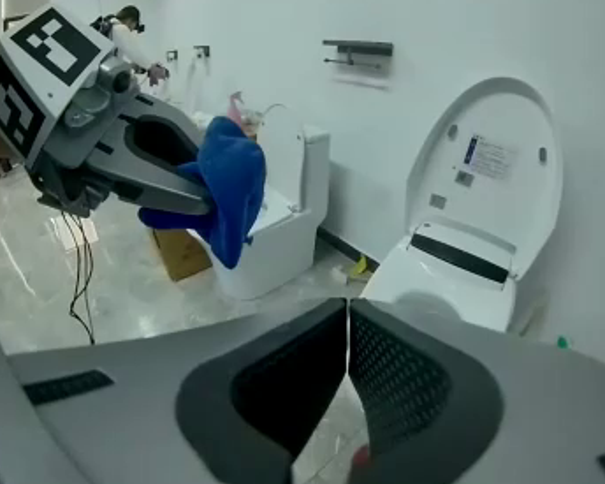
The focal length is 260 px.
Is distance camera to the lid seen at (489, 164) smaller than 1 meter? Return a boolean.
true
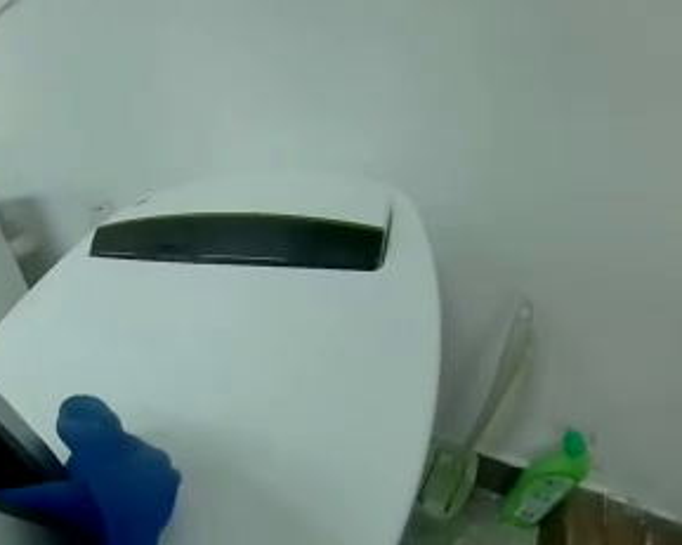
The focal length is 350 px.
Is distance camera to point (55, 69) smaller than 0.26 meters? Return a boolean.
false
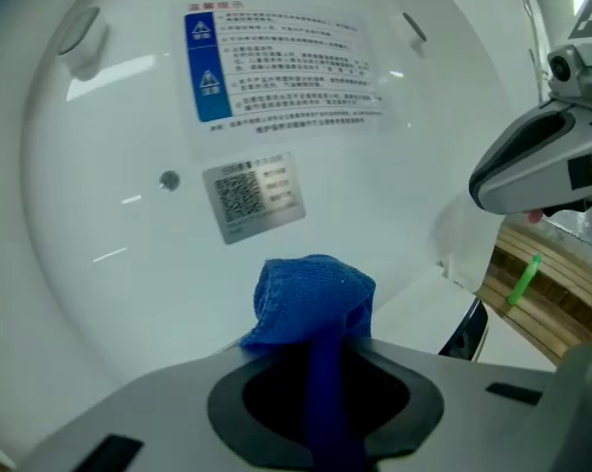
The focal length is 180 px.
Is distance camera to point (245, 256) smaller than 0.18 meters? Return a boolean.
true
